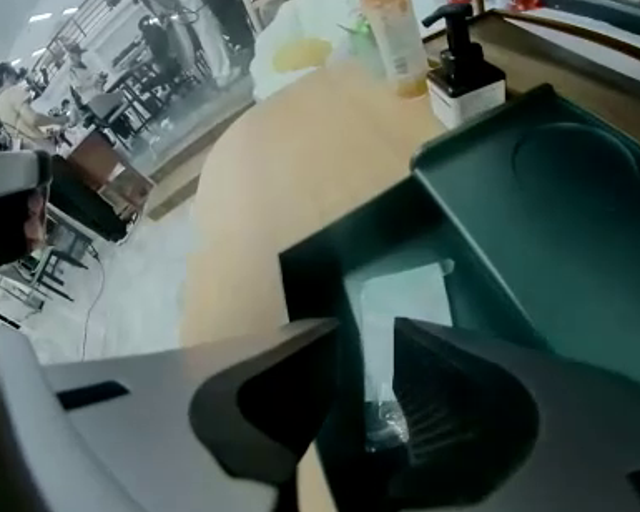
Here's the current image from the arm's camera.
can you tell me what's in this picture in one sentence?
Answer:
a gripper reaches toward a pale packet in a dark green tray on a wooden table, with a pump bottle and other items behind it and people in a room in the background.
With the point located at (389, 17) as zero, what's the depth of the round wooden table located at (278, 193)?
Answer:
5.7 inches
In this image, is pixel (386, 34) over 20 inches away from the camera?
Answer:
No
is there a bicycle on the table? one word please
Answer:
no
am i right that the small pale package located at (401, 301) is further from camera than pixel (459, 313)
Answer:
Yes
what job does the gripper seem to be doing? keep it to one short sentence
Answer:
it seems to be picking up or placing a pale packet in a dark green tray.
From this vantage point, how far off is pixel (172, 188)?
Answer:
65.3 inches
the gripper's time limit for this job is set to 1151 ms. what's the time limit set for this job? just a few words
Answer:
1151 ms
